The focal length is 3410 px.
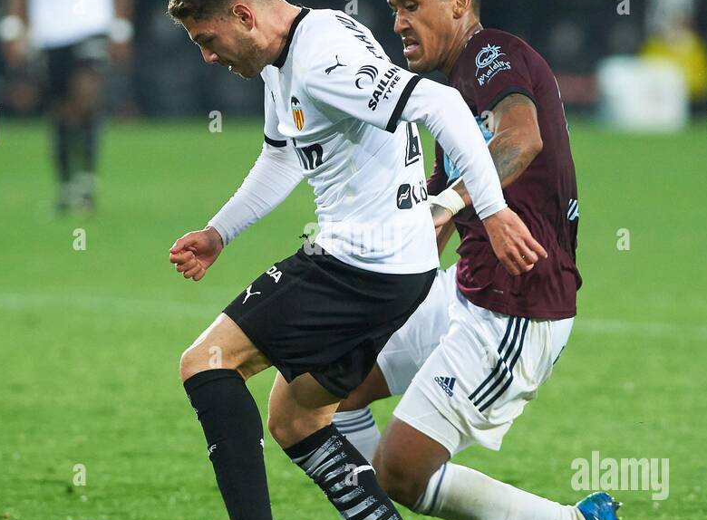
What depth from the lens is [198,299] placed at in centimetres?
1987

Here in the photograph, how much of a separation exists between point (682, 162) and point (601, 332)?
19.0 meters

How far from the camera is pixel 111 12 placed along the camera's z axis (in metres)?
27.1

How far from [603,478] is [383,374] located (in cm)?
212

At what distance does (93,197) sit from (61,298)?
24.4 feet

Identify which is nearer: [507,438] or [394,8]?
[394,8]

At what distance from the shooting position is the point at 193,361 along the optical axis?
28.0 ft

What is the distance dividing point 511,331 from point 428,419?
331 mm

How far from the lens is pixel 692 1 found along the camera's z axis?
49.3 metres

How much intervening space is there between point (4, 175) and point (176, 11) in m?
24.4

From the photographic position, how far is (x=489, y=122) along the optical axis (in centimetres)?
887

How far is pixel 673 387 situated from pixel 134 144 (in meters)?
24.1

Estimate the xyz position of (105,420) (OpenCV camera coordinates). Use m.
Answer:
(-0.99, 0.64, 13.64)

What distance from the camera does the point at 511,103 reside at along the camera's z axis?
8.78 m

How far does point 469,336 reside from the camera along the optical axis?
29.5 feet

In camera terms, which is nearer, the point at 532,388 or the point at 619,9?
the point at 532,388

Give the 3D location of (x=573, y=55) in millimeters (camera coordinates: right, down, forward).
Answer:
(3054, -2839, 47458)

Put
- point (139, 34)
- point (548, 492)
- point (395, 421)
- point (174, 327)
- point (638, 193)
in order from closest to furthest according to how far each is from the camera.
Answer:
1. point (395, 421)
2. point (548, 492)
3. point (174, 327)
4. point (638, 193)
5. point (139, 34)

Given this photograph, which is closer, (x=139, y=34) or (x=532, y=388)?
(x=532, y=388)

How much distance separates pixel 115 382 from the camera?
15.2 m

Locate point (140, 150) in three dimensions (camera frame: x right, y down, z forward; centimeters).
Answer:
(-231, -119, 3720)

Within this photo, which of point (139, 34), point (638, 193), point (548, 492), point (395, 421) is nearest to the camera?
point (395, 421)

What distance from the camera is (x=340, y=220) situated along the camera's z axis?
28.4 feet
